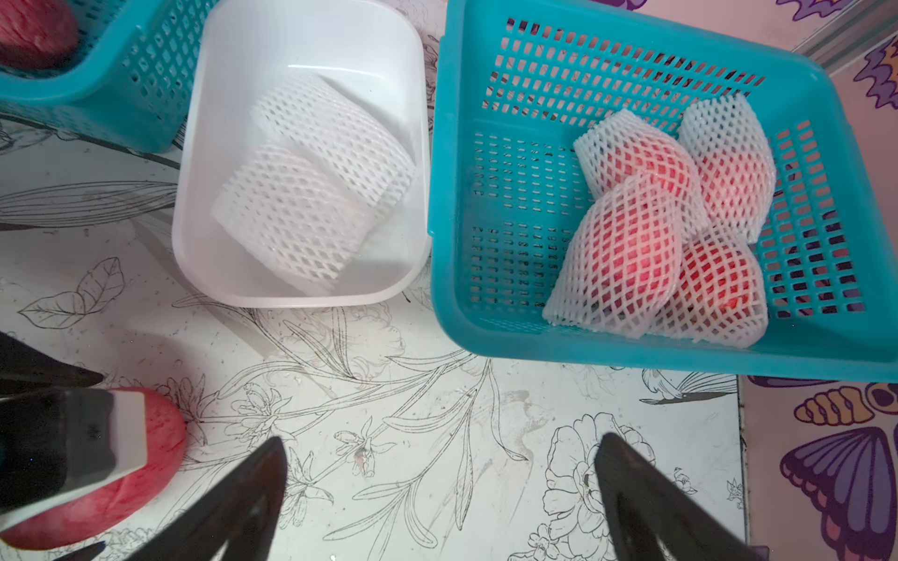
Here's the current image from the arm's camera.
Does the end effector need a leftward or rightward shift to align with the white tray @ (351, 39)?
left
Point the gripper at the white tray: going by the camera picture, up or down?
up
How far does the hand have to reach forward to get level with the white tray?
29.2 centimetres
